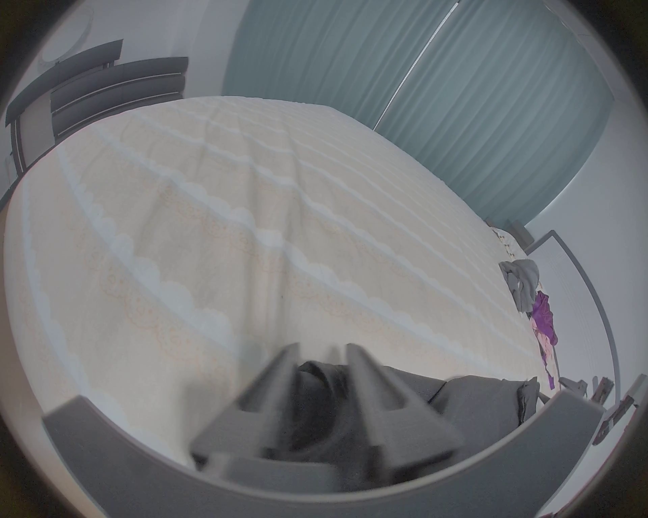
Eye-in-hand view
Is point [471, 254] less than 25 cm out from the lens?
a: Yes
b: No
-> b
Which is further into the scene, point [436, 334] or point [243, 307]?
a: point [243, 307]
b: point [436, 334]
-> b
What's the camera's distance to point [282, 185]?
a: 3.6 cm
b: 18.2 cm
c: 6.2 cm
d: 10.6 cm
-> b
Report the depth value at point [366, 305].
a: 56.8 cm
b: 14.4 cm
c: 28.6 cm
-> b
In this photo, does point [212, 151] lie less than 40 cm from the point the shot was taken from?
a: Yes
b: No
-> a
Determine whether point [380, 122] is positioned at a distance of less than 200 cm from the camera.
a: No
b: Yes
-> b
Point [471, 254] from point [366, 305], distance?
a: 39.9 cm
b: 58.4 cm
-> a
